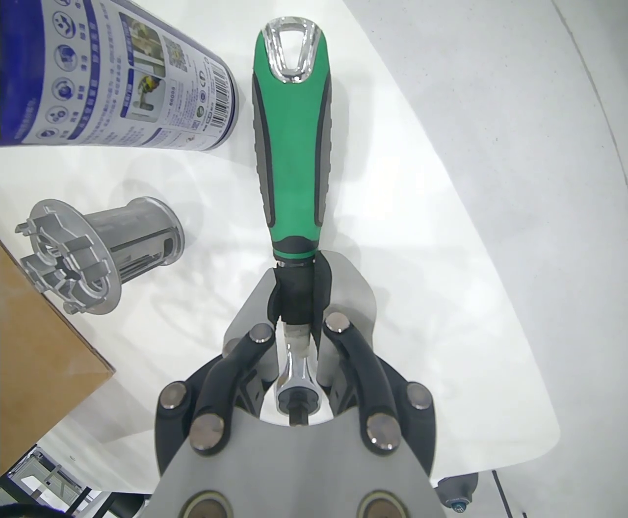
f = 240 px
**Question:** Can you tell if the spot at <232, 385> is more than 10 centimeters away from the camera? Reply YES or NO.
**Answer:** NO

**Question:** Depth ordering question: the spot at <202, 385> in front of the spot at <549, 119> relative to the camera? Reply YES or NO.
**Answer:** YES

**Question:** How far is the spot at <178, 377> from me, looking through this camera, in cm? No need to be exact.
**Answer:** 22

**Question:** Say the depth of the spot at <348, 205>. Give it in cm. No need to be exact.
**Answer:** 12

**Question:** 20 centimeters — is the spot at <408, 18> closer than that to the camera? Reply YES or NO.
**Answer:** YES

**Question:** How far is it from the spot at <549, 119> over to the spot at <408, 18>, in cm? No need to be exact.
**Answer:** 7

